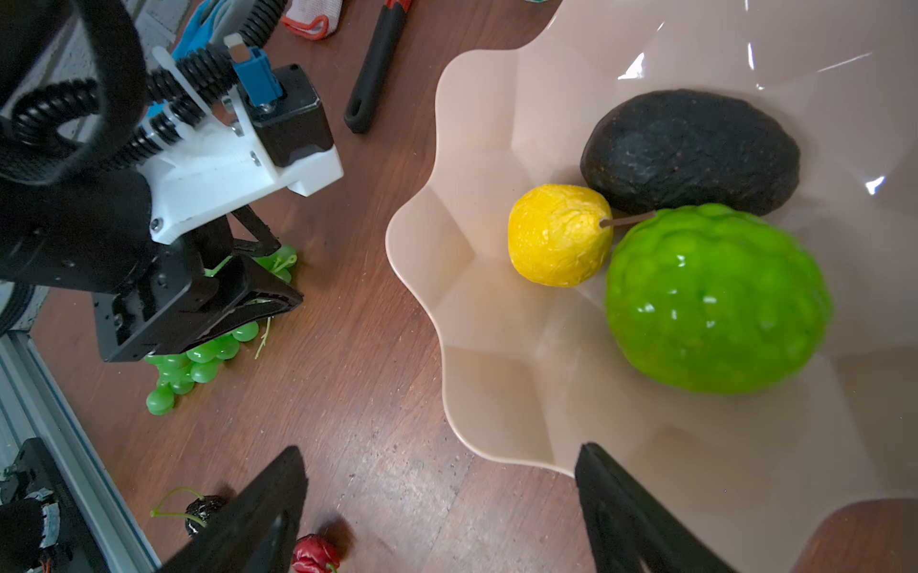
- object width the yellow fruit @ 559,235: 50 millimeters.
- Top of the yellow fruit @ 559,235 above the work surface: 65 millimeters.
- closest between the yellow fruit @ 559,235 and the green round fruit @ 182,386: The yellow fruit.
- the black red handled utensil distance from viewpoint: 272 millimeters.
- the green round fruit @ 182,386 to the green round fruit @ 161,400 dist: 18 millimeters.
